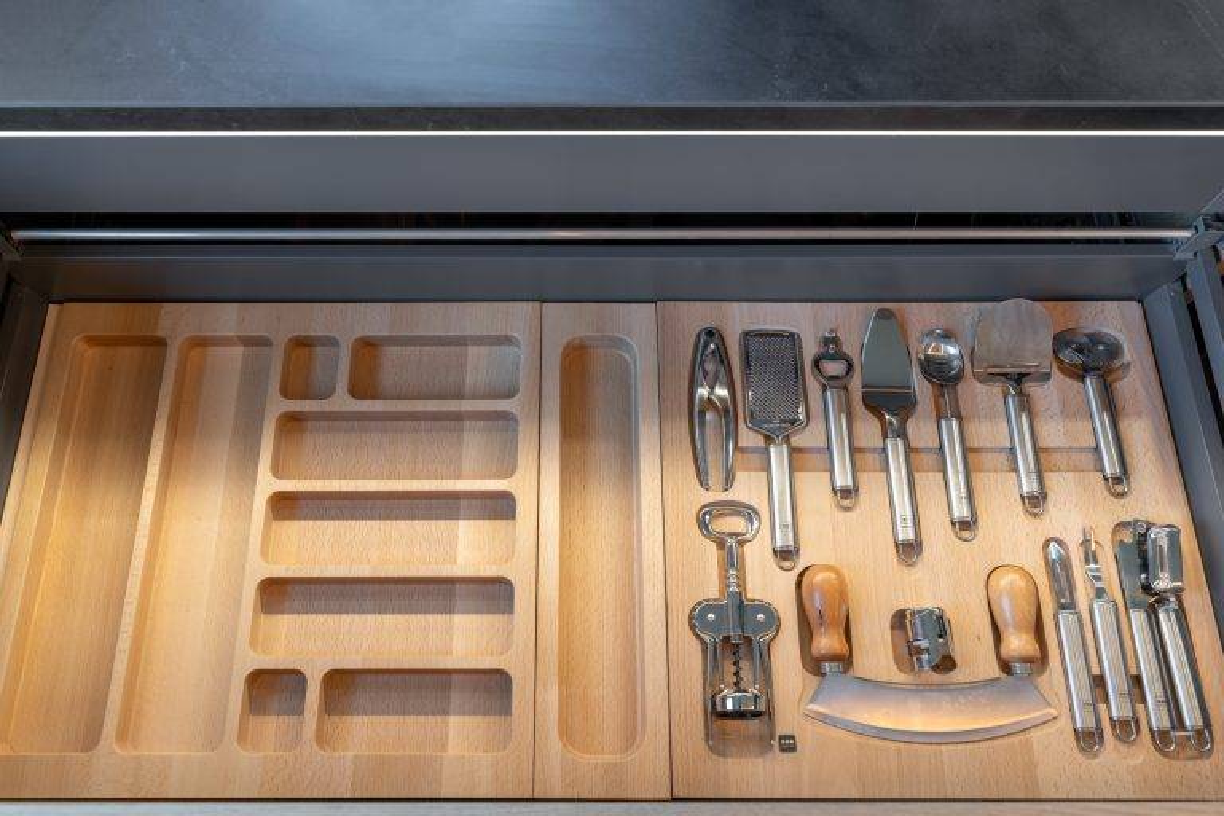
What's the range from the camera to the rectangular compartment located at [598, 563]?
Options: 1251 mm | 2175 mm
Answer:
1251 mm
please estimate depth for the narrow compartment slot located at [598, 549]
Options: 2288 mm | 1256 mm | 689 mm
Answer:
1256 mm
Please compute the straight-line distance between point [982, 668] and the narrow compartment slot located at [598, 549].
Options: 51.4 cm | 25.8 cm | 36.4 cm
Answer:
36.4 cm
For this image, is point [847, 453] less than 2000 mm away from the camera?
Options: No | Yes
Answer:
Yes
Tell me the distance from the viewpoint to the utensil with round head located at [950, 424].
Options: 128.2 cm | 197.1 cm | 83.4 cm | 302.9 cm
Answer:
128.2 cm
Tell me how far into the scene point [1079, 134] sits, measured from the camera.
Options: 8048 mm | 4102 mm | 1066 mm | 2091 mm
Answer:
1066 mm
